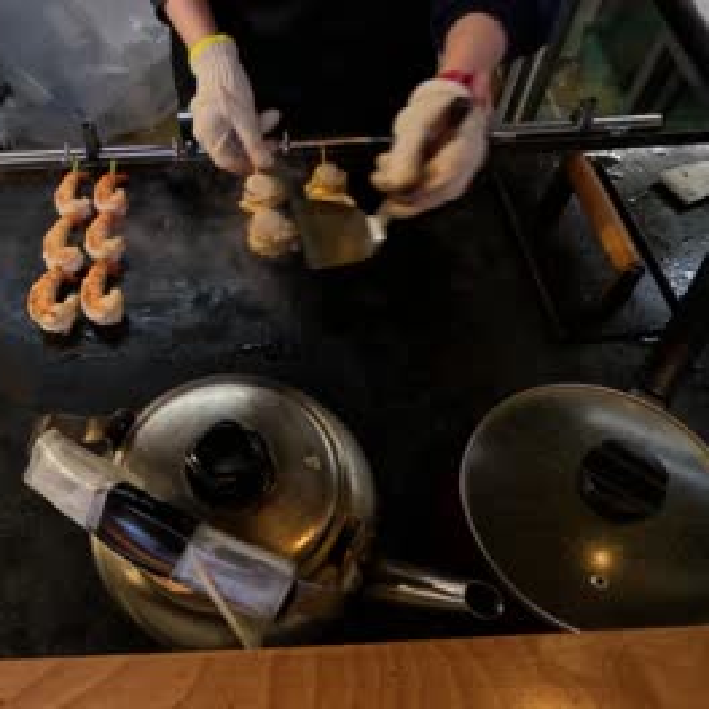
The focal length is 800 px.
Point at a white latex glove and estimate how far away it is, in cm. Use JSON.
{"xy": [444, 162], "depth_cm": 83.3}
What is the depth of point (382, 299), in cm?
90.8
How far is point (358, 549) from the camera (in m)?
0.612
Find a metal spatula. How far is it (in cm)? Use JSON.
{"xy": [353, 224], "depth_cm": 91.9}
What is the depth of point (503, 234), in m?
0.951
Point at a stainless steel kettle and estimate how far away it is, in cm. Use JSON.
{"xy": [229, 516], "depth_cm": 61.3}
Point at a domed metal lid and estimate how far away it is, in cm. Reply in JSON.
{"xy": [251, 463], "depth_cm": 59.8}
